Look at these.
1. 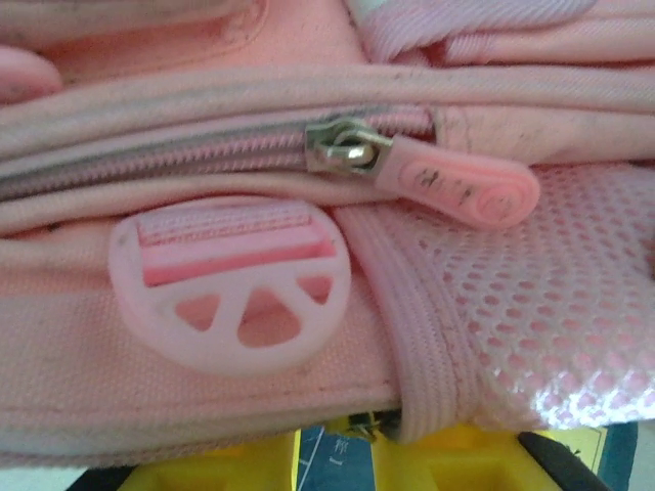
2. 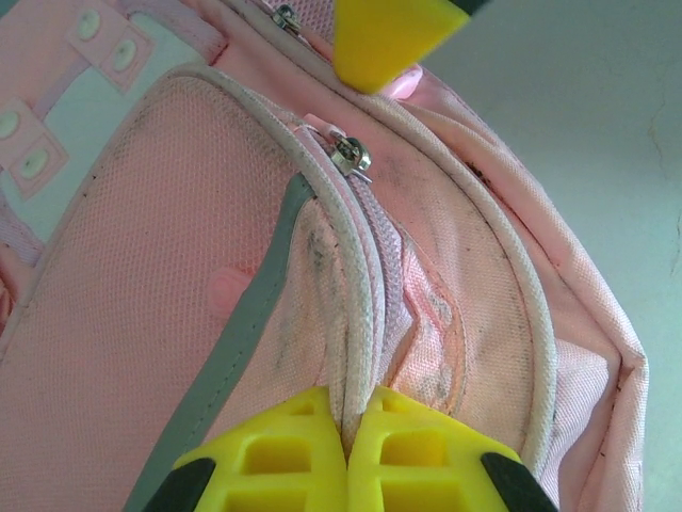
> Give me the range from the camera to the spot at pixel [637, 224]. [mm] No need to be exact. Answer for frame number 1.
76 mm.
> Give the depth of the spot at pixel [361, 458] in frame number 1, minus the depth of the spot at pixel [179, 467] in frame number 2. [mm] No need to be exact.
84 mm.
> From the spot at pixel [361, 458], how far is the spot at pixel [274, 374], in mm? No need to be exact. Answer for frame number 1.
104 mm.
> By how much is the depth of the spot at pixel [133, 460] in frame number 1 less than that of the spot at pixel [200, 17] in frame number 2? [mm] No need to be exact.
109 mm.
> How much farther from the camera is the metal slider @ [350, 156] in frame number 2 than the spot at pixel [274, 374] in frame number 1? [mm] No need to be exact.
44 mm.
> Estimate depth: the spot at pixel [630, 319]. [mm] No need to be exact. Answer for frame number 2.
218 mm.
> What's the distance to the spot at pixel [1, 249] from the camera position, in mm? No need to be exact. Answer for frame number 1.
65 mm.
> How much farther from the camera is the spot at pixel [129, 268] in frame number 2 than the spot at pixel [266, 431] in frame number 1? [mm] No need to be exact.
70 mm.
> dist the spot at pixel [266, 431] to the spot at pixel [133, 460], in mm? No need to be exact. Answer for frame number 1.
19 mm.
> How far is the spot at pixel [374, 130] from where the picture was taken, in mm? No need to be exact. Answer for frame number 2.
129 mm.
